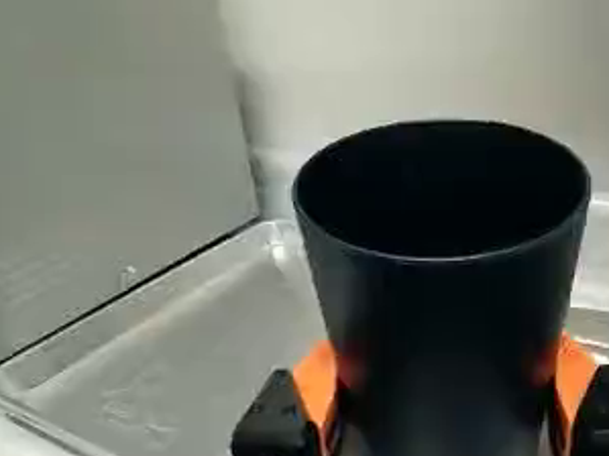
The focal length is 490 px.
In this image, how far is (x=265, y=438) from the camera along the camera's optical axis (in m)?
0.12

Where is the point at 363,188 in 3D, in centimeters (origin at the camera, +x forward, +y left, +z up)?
(16.6, -2.0, 1.3)

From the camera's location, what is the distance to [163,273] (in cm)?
52.6

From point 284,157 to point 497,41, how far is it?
11.45 inches

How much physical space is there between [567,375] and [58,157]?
1.340 feet

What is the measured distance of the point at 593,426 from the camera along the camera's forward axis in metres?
0.10

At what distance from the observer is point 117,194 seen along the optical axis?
475 millimetres

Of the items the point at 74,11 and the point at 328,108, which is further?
the point at 328,108

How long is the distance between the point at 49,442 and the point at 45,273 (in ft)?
0.43

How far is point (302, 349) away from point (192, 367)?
87 millimetres

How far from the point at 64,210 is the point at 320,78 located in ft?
0.92

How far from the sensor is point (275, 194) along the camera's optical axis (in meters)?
0.64

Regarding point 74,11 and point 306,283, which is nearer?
point 74,11

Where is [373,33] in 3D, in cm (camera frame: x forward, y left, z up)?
(50.7, -7.1, 19.6)

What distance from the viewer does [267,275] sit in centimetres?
54.9

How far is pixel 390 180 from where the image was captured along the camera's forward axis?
16.9 cm

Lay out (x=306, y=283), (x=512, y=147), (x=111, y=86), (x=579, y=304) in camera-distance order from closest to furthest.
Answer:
(x=512, y=147), (x=579, y=304), (x=111, y=86), (x=306, y=283)

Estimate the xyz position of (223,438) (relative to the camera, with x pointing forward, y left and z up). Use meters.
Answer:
(0.340, 0.053, -0.142)

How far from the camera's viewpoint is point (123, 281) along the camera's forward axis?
492 millimetres

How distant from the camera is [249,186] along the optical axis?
59.5 cm

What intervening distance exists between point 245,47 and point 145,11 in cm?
15.9

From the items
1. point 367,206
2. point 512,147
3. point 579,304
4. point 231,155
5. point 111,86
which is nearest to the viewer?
point 512,147
